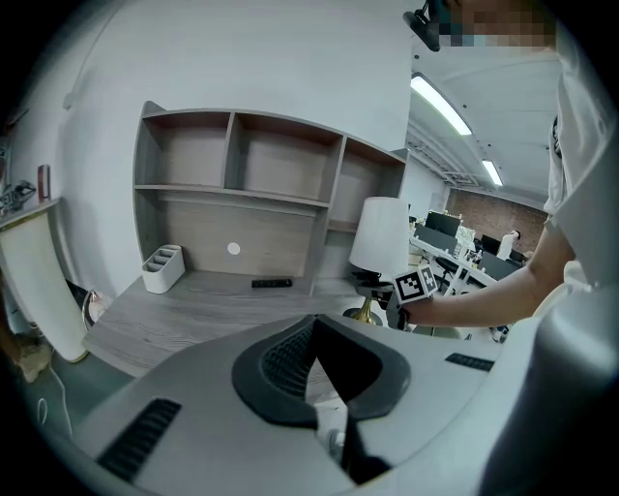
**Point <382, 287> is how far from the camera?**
I'd estimate 34.1 centimeters.

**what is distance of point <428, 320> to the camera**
Around 25.4 centimeters.

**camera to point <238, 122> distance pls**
Roughly 31.4 centimeters from the viewpoint.

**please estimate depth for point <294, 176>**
Its depth is about 49.6 centimeters.

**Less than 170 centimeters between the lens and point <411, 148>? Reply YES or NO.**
NO

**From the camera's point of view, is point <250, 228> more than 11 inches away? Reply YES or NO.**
YES

